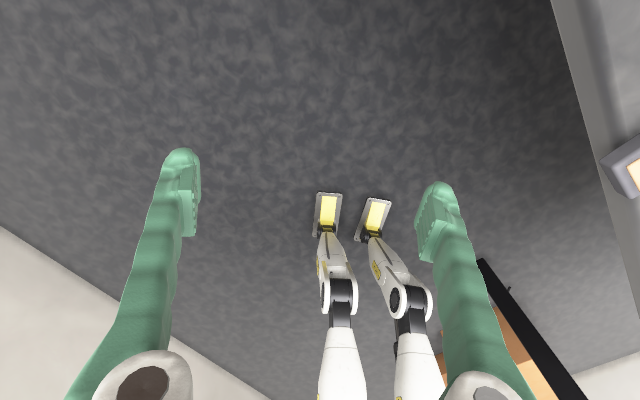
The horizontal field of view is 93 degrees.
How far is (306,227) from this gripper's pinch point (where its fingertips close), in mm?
1159

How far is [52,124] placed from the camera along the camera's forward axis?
107.7cm

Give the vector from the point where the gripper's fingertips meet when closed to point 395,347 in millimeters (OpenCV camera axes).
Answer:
(211, 412, 661)

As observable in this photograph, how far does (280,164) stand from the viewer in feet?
3.859

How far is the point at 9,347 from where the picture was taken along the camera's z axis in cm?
110.8

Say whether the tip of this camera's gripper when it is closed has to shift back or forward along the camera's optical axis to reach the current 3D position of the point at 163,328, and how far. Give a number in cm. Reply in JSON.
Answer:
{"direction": "back", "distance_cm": 9.3}

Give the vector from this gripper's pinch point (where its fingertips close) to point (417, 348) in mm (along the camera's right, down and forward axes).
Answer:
(236, 361, 551)

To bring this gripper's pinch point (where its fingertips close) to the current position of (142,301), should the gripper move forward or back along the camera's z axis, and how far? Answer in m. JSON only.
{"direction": "back", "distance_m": 0.095}

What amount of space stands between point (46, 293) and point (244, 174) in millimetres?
999

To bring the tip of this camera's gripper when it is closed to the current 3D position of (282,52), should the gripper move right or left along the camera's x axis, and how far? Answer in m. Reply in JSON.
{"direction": "left", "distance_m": 0.117}

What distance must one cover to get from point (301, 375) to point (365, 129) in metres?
1.570

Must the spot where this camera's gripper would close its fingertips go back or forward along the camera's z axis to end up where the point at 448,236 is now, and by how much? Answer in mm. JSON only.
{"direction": "back", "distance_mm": 40}

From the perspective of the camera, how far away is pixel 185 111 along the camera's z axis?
106.7 centimetres

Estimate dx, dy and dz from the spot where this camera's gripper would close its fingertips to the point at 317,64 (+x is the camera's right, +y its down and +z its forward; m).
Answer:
(-0.005, -0.440, 0.826)

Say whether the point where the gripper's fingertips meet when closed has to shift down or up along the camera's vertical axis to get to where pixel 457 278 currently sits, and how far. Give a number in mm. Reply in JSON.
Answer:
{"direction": "down", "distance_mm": 35}

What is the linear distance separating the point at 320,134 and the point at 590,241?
1.353m

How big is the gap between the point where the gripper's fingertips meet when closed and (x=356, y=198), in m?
1.095

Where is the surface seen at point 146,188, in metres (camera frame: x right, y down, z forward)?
(-0.690, -0.046, 1.212)

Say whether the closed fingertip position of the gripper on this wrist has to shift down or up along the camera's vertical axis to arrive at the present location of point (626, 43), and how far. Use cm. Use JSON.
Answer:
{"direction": "up", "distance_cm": 14.0}

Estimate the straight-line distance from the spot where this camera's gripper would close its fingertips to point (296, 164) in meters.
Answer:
1.014
